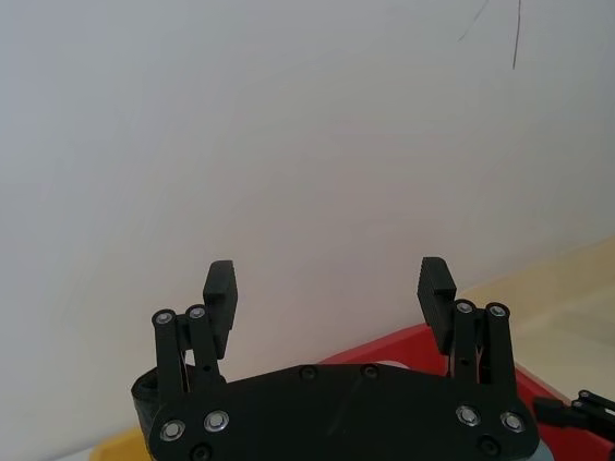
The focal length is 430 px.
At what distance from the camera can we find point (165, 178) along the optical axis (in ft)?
1.376

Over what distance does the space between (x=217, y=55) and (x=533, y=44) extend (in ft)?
1.216

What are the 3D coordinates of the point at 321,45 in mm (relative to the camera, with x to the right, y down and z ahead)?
(14, -185, 426)

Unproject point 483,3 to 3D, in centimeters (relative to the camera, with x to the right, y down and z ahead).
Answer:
(19.4, -25.0, 46.4)

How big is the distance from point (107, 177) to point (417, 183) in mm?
335

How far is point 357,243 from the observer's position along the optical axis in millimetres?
504

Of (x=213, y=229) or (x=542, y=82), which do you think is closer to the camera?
(x=213, y=229)

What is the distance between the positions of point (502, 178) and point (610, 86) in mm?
197

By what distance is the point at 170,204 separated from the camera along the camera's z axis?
0.428m

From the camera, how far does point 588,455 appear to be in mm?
288

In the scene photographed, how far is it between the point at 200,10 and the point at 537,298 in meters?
0.507

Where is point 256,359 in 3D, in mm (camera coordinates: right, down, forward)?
(-58, 148, 495)

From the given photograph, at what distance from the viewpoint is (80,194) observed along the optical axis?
401mm

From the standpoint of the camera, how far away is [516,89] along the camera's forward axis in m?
0.510

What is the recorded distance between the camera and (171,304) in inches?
17.82

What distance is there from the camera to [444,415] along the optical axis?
3.93 inches

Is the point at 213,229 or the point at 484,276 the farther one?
the point at 484,276

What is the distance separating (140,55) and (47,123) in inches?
3.97

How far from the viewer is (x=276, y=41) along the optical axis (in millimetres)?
413

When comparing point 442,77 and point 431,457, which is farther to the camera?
point 442,77

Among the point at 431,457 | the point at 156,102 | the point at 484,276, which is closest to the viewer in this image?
the point at 431,457

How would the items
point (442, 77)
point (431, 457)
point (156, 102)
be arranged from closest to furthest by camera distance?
point (431, 457) < point (156, 102) < point (442, 77)

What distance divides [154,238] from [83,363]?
0.487 feet
